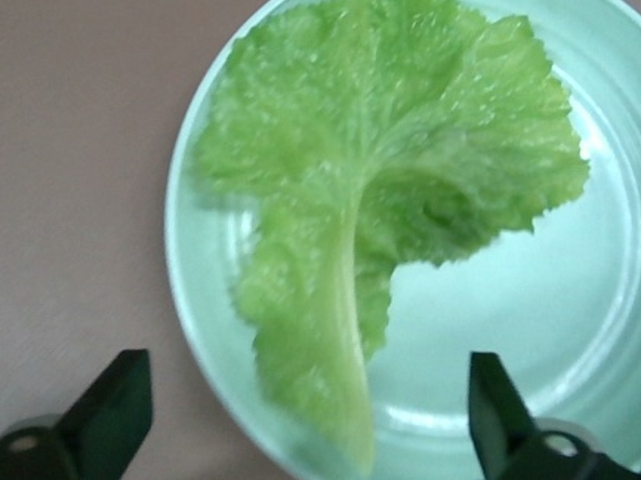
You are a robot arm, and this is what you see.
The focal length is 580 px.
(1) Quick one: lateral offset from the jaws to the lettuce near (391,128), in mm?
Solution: 26 to the right
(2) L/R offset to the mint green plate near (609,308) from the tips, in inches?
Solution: 4.3 to the right
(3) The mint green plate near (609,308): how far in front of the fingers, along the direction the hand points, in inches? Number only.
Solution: 1.9
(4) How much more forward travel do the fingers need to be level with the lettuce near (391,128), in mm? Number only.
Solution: 37
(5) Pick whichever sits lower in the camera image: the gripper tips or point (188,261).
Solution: the gripper tips
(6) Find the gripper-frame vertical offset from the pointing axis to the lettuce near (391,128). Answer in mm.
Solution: 74 up
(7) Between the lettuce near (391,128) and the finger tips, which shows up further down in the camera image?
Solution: the finger tips
